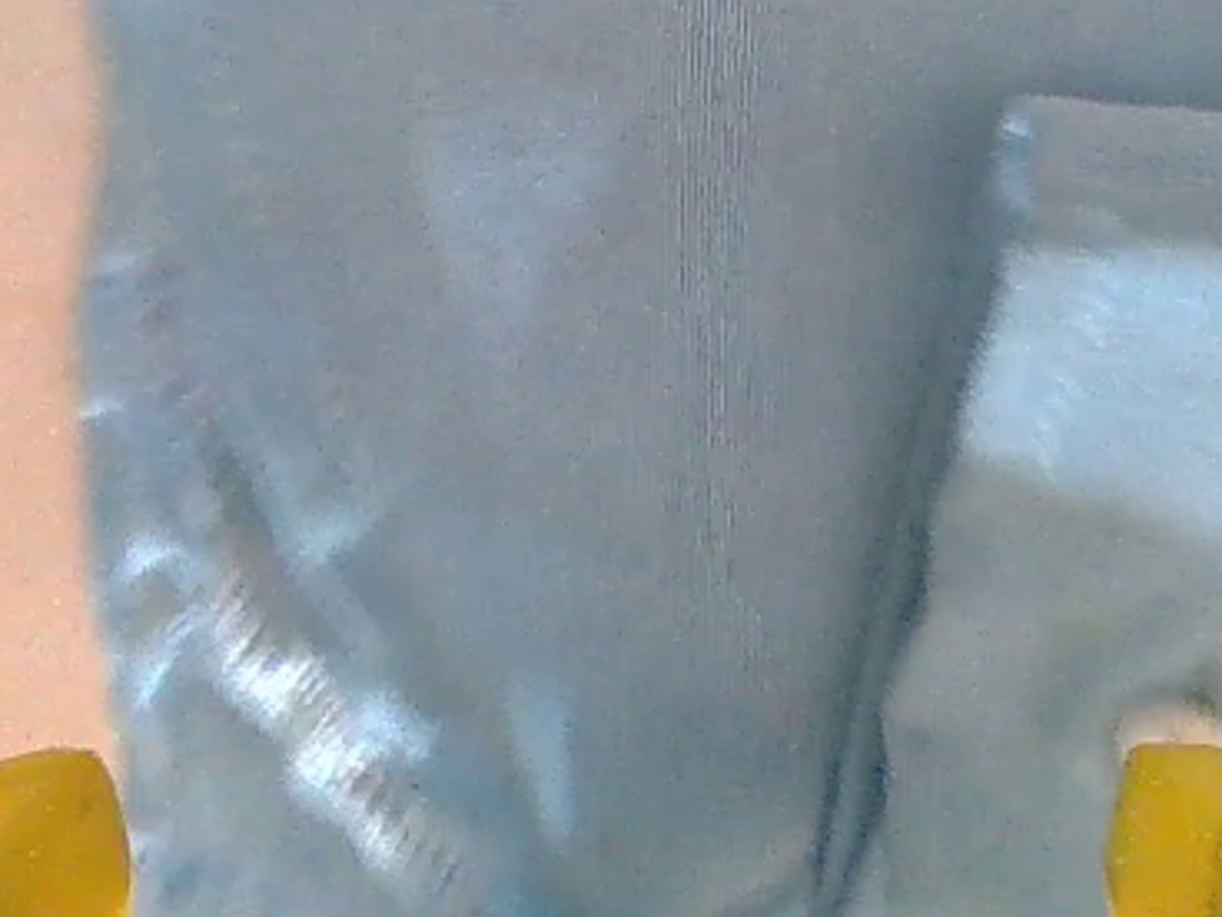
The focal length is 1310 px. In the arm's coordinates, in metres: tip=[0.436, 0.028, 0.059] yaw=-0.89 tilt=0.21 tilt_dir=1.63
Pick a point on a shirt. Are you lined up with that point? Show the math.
Shirt: at (526, 333)
Where the gripper would land: (681, 555)
Offset right in the picture ≈ -0.015 m
Offset up in the picture ≈ 0.023 m
Picture right, in the arm's axes = (cos(yaw), sin(yaw)) = (cos(-0.89), sin(-0.89)) = (0.629, -0.777)
Picture up, in the arm's axes = (-sin(yaw), cos(yaw)) = (0.777, 0.629)
Move = offset right × picture right + offset up × picture up = -0.015 × (0.629, -0.777) + 0.023 × (0.777, 0.629) = (0.008, 0.026) m
Goal = tip + move = (0.436, 0.028) + (0.008, 0.026) = (0.444, 0.054) m
Length of the move = √(0.008² + 0.026²) = 0.027 m
Lined up (within 0.02 m)? 0.027 ≥ 0.02, so no
